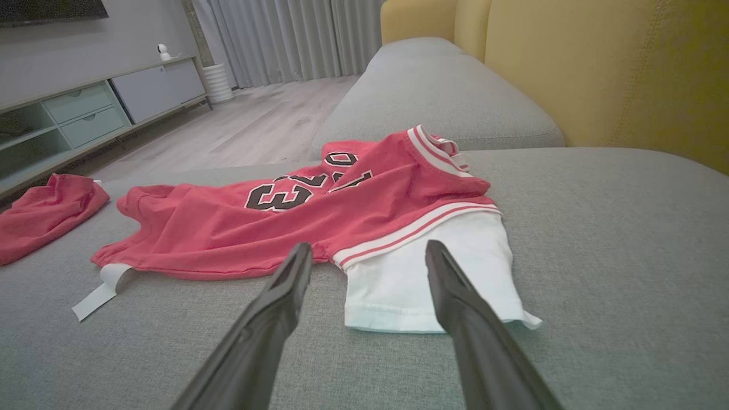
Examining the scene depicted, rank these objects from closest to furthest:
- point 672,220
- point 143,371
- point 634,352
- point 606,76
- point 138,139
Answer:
point 634,352 < point 143,371 < point 672,220 < point 606,76 < point 138,139

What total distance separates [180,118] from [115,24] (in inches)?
32.42

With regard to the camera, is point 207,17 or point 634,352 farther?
point 207,17

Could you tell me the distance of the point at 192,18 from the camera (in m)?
2.631

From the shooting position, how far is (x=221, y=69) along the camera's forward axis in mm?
2876

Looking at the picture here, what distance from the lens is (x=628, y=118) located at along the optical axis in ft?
1.468

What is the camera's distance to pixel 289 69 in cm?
346.6

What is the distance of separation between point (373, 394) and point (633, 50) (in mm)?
603

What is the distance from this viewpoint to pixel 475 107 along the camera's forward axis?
612 millimetres

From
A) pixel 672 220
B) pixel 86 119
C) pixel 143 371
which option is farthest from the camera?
pixel 86 119

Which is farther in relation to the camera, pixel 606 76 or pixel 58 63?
pixel 58 63

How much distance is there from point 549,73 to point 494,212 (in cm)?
62.3

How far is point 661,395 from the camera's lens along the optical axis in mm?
140

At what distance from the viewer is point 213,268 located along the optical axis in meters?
0.243

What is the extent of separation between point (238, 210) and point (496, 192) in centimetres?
26.5

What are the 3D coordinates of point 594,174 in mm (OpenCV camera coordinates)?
(266, -62, 316)

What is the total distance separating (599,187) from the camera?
11.48 inches

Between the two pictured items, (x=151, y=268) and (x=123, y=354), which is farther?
(x=151, y=268)

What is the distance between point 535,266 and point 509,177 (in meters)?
0.147

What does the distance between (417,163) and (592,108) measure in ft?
1.494

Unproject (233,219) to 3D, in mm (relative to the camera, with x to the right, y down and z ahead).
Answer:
(-125, -9, 267)

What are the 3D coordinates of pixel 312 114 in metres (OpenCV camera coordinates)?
(-0.401, -0.881, 2.152)

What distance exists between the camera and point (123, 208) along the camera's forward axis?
0.301 metres
